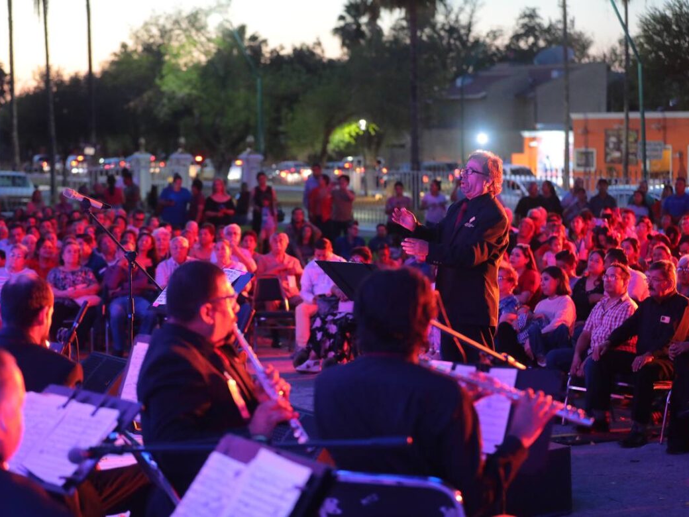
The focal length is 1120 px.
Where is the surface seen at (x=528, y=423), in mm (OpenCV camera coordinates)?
(595, 535, 3636)

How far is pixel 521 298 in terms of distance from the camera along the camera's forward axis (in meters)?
10.3

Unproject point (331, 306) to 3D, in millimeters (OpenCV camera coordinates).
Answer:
(-131, 486, 11335)

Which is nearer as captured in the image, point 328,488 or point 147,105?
point 328,488

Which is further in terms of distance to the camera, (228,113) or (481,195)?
(228,113)

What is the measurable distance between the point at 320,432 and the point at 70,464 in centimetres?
80

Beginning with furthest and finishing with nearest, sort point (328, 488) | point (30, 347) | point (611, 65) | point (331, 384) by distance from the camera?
1. point (611, 65)
2. point (30, 347)
3. point (331, 384)
4. point (328, 488)

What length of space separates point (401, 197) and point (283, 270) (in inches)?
299

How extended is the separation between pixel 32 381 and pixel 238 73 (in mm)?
55128

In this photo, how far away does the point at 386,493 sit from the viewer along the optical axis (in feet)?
11.4

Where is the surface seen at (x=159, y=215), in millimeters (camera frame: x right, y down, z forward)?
(-3191, -751, 19332)

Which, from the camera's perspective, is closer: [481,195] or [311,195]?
[481,195]

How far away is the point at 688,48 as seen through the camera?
47.3m

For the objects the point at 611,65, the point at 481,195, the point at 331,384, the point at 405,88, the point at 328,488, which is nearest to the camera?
the point at 328,488

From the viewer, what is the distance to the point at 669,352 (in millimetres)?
7951

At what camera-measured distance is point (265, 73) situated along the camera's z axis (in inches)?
2371

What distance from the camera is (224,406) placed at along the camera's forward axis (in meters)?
3.92

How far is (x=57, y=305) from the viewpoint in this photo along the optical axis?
11.9 metres

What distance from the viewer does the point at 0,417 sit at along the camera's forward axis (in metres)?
3.18

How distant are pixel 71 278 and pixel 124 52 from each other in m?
54.7

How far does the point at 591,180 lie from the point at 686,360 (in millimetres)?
17055

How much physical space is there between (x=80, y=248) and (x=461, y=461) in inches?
395

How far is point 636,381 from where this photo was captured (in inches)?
320
